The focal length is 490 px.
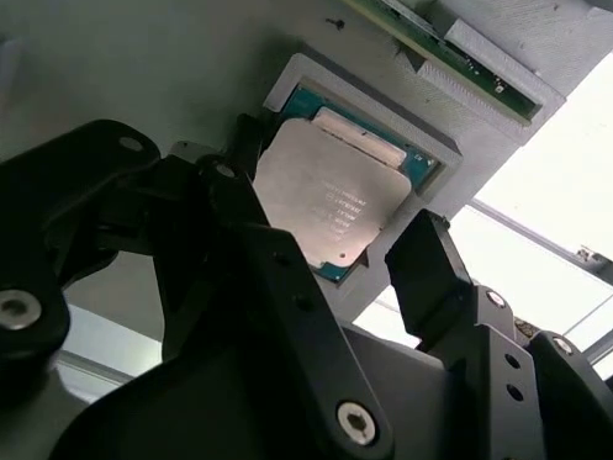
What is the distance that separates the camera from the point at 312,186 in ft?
0.469

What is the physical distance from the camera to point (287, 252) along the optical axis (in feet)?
0.307

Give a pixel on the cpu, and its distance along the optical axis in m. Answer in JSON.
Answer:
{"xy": [331, 197], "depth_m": 0.145}

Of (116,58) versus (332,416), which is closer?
(332,416)

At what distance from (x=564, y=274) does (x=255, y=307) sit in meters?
0.149

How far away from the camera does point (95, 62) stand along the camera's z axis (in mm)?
139

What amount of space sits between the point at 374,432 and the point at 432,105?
0.104 metres

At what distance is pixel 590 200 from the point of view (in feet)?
0.553

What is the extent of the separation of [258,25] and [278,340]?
0.308ft

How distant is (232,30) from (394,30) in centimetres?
5.0

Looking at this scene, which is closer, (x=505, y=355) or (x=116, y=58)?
(x=505, y=355)

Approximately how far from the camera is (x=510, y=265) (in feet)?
0.605

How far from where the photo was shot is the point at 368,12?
103 millimetres

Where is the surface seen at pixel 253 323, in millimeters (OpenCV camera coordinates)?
(-9, 15, 81)

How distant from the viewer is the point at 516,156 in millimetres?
159

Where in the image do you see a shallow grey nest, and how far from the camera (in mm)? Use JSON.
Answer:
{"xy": [444, 154], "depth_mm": 140}

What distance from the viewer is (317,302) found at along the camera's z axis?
0.278 feet

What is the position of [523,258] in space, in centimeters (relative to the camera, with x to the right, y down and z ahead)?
(8.1, 1.0, 18.2)

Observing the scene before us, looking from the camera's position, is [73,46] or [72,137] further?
[73,46]
